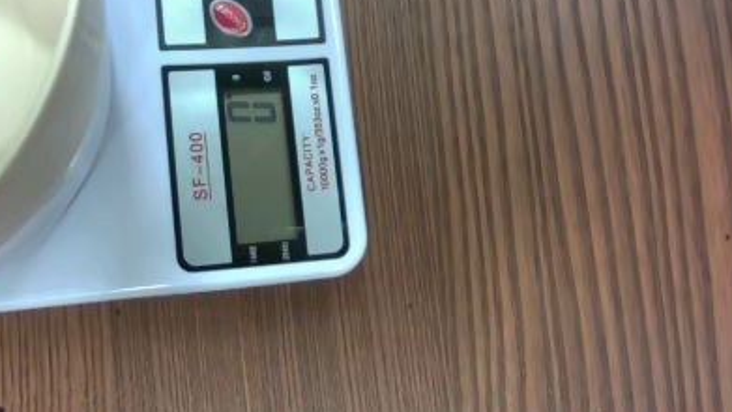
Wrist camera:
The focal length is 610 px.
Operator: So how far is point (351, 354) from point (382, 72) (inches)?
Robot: ~4 inches
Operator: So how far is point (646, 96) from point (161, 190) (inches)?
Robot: ~7 inches
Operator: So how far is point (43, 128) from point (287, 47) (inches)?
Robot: ~4 inches
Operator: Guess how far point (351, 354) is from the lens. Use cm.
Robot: ~21 centimeters
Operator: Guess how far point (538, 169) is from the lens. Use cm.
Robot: ~23 centimeters
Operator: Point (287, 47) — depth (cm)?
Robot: ~21 centimeters
